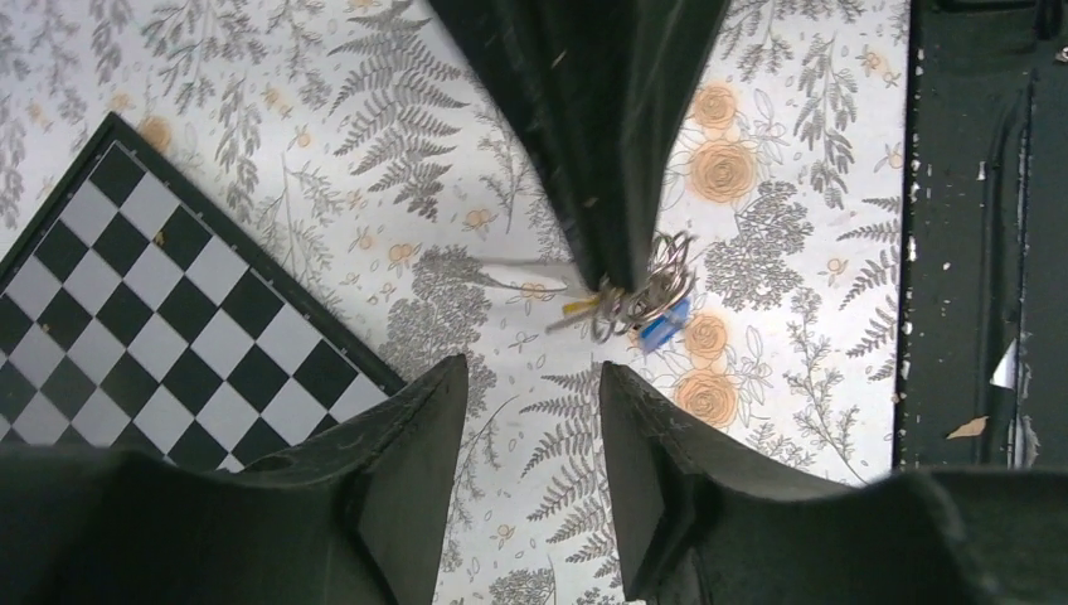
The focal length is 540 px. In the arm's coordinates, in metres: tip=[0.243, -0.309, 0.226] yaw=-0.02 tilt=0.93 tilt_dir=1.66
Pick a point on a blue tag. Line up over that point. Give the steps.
Blue tag: at (661, 325)
Going straight down, the gripper lands at: (582, 351)
Gap right in the picture ≈ 0.051 m
Gap up in the picture ≈ 0.017 m
Picture right, in the arm's axes = (cos(yaw), sin(yaw)) = (cos(-0.02), sin(-0.02)) = (1.000, -0.020)
Picture up, in the arm's axes = (-sin(yaw), cos(yaw)) = (0.020, 1.000)
Move = gap right · picture right + gap up · picture up = 0.051 · (1.000, -0.020) + 0.017 · (0.020, 1.000) = (0.051, 0.016) m
New position = tip + move = (0.243, -0.309) + (0.051, 0.016) = (0.294, -0.293) m
Distance to move = √(0.051² + 0.016²) = 0.053 m
Already lined up (within 0.02 m)? 0.053 ≥ 0.02, so no
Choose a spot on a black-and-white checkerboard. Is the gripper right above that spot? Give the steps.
Black-and-white checkerboard: at (151, 316)
Going straight down, the gripper lands at: (582, 351)
Gap right in the picture ≈ -0.305 m
Gap up in the picture ≈ 0.025 m
Picture right, in the arm's axes = (cos(yaw), sin(yaw)) = (cos(-0.02), sin(-0.02)) = (1.000, -0.020)
Picture up, in the arm's axes = (-sin(yaw), cos(yaw)) = (0.020, 1.000)
Move = gap right · picture right + gap up · picture up = -0.305 · (1.000, -0.020) + 0.025 · (0.020, 1.000) = (-0.304, 0.031) m
New position = tip + move = (0.243, -0.309) + (-0.304, 0.031) = (-0.061, -0.278) m
Distance to move = √((-0.304)² + 0.031²) = 0.306 m
Lined up (within 0.02 m)? 0.306 ≥ 0.02, so no
